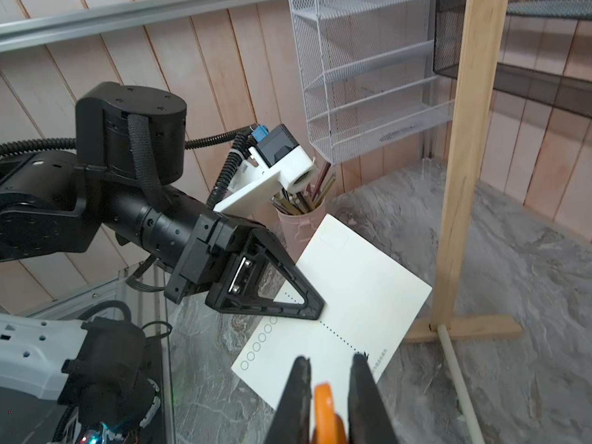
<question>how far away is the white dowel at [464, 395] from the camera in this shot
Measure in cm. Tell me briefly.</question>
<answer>Around 37.1 cm.</answer>
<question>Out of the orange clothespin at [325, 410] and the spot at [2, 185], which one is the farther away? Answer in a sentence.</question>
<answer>The more distant is the spot at [2, 185].</answer>
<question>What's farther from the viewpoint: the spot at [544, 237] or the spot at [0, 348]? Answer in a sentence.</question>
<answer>The farther one is the spot at [544, 237].</answer>
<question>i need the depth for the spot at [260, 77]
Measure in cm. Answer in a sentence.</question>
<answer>The depth is 59.0 cm.</answer>
